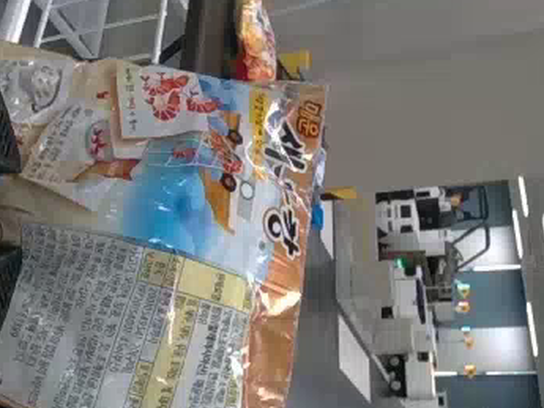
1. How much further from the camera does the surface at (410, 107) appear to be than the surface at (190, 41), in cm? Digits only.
78
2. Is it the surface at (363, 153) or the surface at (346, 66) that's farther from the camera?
surface at (363, 153)
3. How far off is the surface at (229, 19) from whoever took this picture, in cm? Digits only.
127
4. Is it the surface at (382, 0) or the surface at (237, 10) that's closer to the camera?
surface at (237, 10)
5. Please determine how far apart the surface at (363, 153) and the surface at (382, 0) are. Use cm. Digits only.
54
